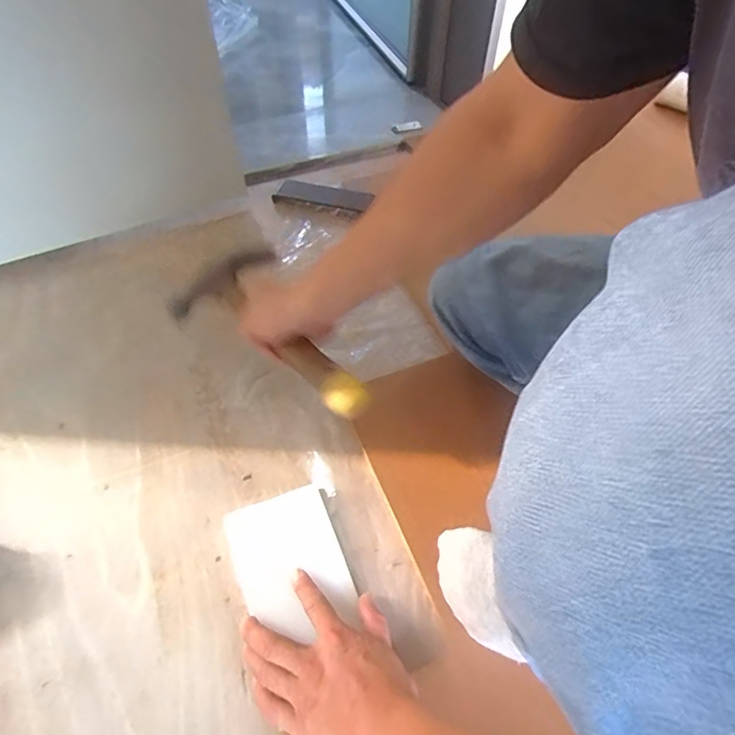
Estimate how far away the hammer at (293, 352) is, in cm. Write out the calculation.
Edge pixels: (177, 294), (367, 408)
Real size across the line of sight ≈ 24.1 cm
Apparent size = √((367 - 177)² + (408 - 294)²) = 222 px
Focal length ≈ 500 px
Depth = focal length · real size / apparent size = 500 · 24.1 / 222 = 54.3 cm
